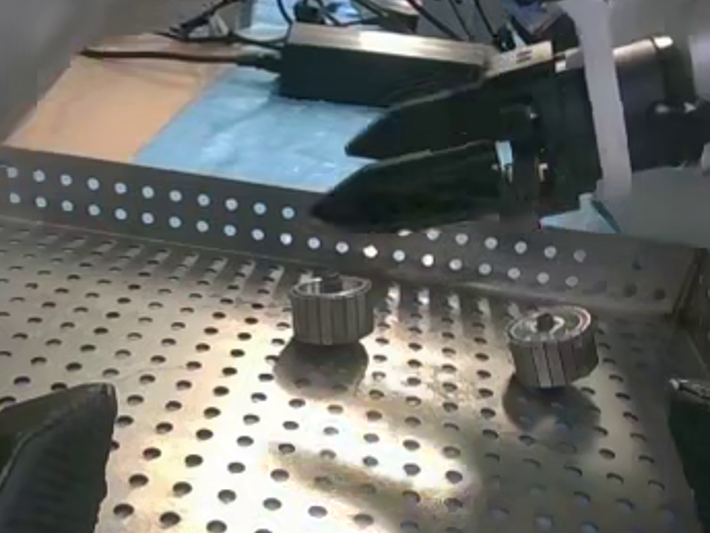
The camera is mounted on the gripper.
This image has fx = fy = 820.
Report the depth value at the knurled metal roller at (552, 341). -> About 32.7cm
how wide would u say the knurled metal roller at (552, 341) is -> About 3.3cm
